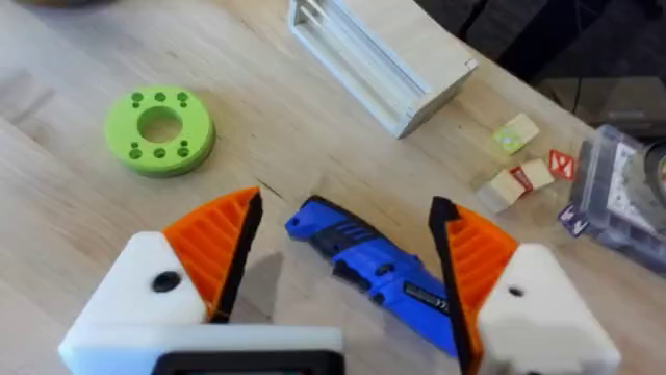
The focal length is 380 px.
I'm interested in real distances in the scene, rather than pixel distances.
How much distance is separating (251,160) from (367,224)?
0.128 meters

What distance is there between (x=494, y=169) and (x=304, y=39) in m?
0.258

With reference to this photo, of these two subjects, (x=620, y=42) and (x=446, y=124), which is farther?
(x=620, y=42)

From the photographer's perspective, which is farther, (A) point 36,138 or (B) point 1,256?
(A) point 36,138

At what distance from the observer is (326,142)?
0.391 m

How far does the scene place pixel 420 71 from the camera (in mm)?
387

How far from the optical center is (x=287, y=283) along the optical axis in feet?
1.080

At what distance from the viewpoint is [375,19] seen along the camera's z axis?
40.1 centimetres

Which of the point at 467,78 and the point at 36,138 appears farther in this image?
the point at 467,78

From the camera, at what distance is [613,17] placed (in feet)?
6.612

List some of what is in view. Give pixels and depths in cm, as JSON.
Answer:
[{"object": "screwdriver", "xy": [375, 273], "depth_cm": 31.2}, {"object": "white ridged box", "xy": [380, 64], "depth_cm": 40.2}]

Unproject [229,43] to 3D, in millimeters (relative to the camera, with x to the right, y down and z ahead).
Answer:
(-117, -150, 412)

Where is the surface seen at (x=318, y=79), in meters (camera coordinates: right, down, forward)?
(-0.020, -0.113, 0.420)

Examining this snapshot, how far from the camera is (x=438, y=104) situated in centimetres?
42.5

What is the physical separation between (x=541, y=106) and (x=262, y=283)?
0.399m

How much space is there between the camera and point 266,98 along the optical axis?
39.6cm

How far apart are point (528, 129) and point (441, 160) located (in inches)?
4.03

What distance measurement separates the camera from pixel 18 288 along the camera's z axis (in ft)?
0.942
